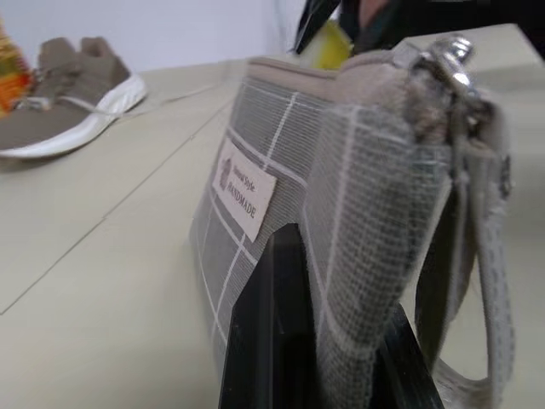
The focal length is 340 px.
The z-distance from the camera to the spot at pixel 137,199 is 0.305 metres.
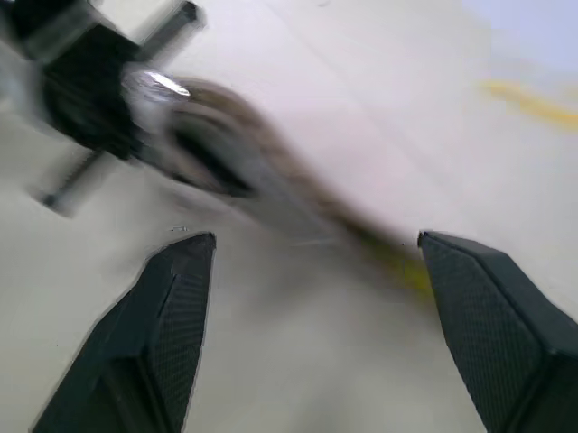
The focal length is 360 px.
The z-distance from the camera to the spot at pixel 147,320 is 0.061 metres.
